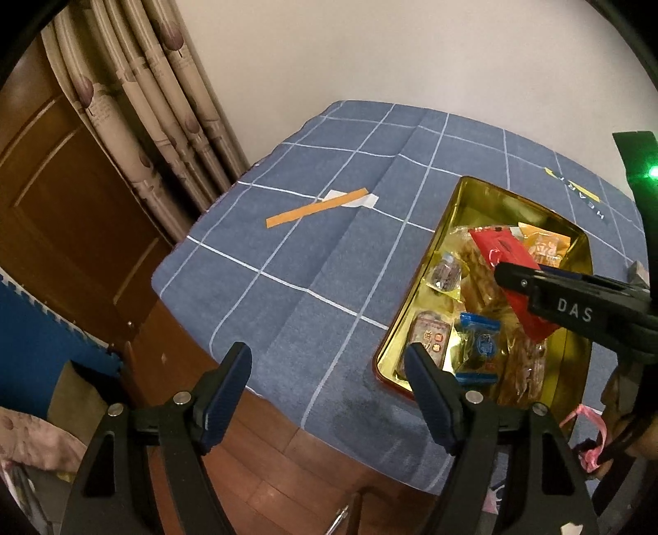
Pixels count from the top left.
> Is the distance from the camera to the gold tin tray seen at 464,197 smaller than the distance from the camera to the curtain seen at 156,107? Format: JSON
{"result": true}
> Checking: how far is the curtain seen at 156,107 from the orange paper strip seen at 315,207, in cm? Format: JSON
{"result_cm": 72.8}
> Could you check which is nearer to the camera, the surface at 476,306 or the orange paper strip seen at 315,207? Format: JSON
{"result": "surface at 476,306"}
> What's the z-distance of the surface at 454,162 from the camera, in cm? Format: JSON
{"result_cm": 32.4}
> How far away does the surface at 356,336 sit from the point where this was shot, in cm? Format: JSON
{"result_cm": 21.9}
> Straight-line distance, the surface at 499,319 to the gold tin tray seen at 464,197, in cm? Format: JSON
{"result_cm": 15.1}
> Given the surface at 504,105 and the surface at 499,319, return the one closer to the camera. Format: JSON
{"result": "surface at 499,319"}
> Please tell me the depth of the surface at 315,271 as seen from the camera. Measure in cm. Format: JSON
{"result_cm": 26.5}
